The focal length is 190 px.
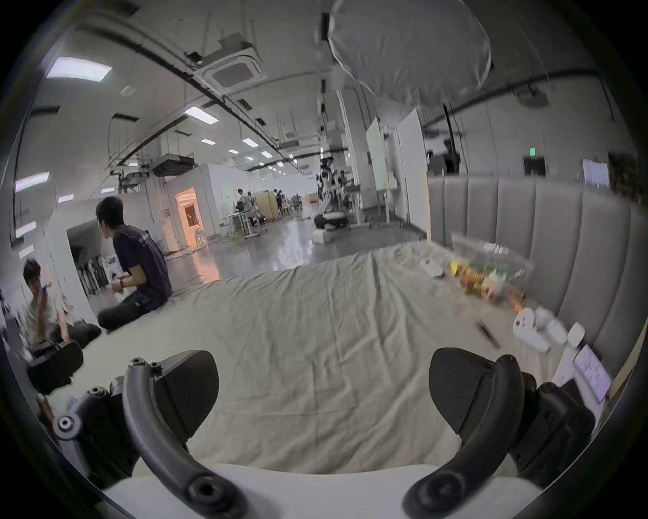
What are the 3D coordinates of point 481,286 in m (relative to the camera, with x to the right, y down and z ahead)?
(0.440, 0.075, 0.417)

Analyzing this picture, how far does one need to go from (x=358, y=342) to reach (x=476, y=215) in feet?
2.022

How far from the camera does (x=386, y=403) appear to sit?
26.4 cm

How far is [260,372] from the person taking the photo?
1.230ft

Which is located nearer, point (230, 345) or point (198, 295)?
point (230, 345)

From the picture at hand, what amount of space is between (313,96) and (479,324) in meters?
7.563

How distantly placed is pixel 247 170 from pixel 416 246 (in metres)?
7.338

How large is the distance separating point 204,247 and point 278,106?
553.1 cm

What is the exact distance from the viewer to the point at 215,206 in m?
5.927

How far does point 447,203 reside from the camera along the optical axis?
0.725m

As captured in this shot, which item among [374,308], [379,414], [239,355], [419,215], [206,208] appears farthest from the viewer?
[206,208]

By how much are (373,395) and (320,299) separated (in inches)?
15.19

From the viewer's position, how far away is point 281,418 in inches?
10.36

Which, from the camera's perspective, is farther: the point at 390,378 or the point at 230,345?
the point at 230,345

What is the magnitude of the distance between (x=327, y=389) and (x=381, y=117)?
22.323 feet

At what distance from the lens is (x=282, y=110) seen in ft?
18.287

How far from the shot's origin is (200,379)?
0.218 ft

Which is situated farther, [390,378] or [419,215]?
[419,215]

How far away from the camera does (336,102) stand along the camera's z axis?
201.75 inches

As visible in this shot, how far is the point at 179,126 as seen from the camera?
13.613 ft

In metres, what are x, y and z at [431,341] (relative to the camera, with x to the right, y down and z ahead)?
(0.245, 0.185, 0.369)

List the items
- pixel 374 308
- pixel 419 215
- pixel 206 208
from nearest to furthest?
pixel 374 308 < pixel 419 215 < pixel 206 208

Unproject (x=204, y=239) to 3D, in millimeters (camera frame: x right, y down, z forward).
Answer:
(-3955, -660, 5484)
